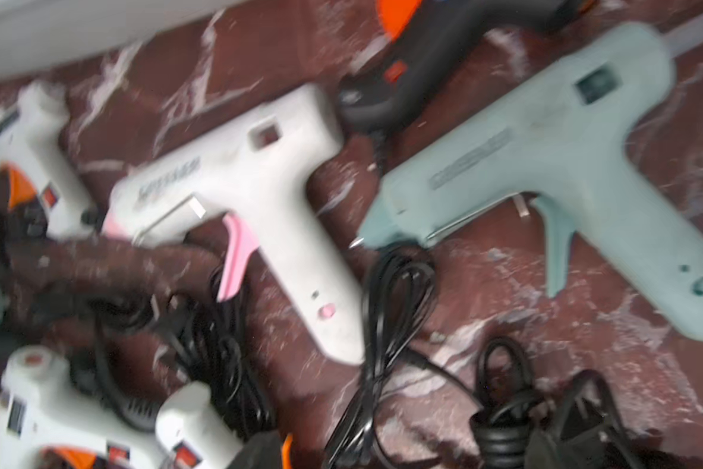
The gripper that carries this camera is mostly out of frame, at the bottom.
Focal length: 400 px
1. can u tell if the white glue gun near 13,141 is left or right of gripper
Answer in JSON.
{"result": "left"}
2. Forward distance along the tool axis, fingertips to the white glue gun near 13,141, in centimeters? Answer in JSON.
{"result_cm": 21.6}
